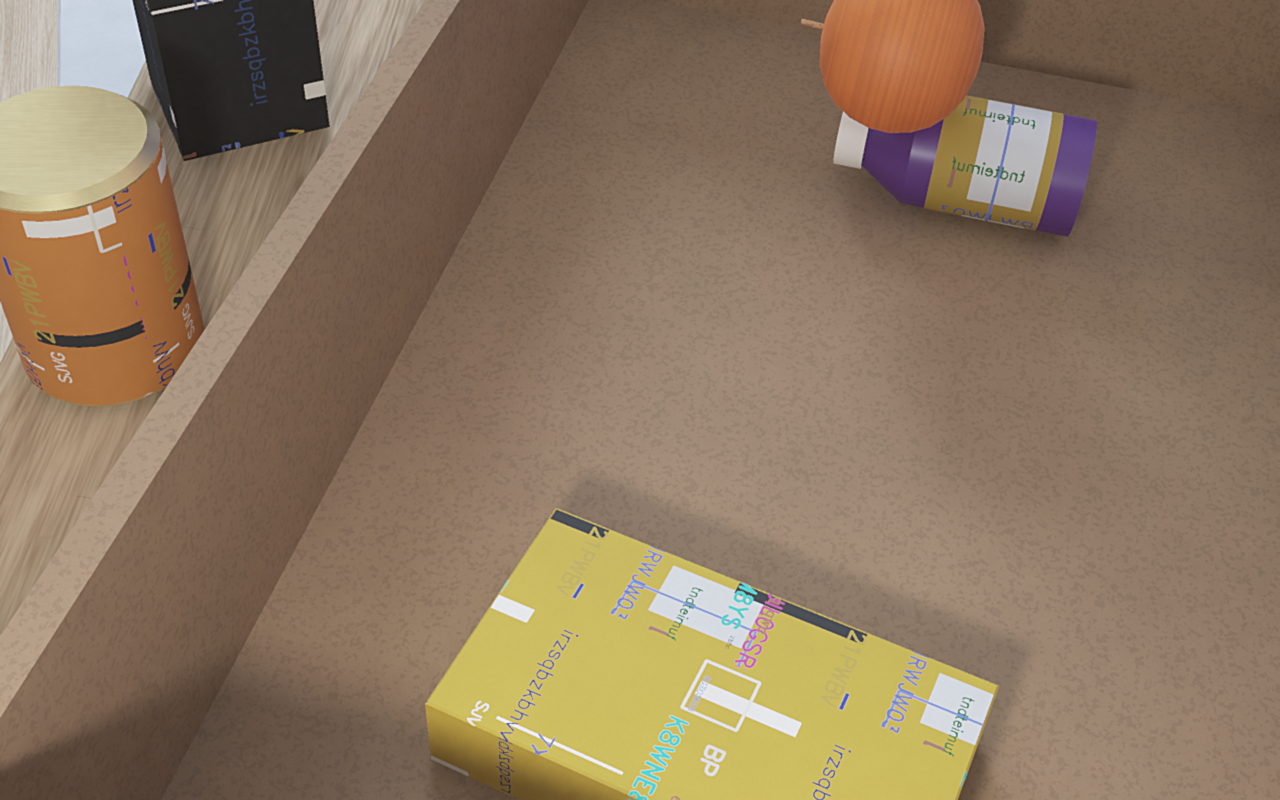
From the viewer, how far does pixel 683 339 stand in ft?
2.187

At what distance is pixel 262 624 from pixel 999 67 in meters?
0.487

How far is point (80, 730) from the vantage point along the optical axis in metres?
0.441

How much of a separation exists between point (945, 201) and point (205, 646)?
0.383m

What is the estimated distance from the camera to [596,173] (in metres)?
0.741

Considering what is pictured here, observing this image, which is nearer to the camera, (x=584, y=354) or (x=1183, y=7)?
(x=584, y=354)

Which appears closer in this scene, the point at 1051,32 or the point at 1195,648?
the point at 1195,648

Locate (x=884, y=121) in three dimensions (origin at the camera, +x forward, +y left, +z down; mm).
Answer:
(662, -104, -119)

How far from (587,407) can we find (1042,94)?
325 mm

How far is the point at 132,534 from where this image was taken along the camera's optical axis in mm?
446

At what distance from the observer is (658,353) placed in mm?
660

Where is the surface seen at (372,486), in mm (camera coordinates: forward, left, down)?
(604, 104, 34)

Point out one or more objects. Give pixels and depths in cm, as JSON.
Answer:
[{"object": "bottle", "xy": [982, 163], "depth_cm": 69.1}]

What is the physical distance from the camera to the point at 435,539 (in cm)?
58.7

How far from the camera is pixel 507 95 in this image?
2.387 ft

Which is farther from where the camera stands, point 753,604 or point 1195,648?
point 1195,648

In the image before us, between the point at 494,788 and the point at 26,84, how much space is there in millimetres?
2055

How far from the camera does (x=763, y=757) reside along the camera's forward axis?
488mm
